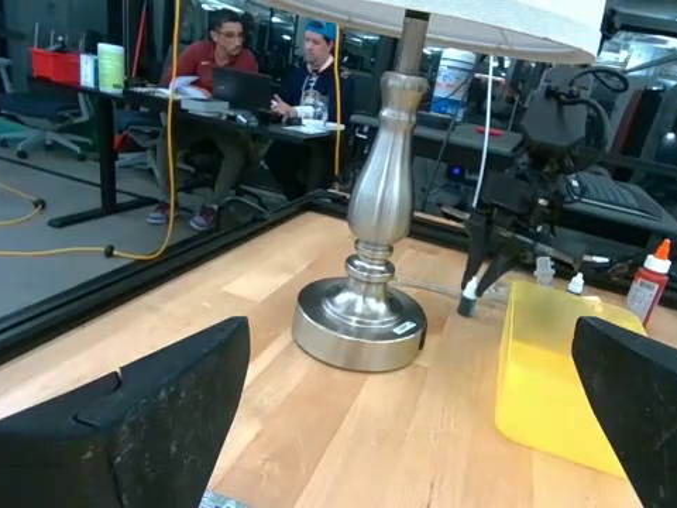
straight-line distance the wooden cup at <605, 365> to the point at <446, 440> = not in this picture
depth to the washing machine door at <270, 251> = can't see any washing machine door
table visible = yes
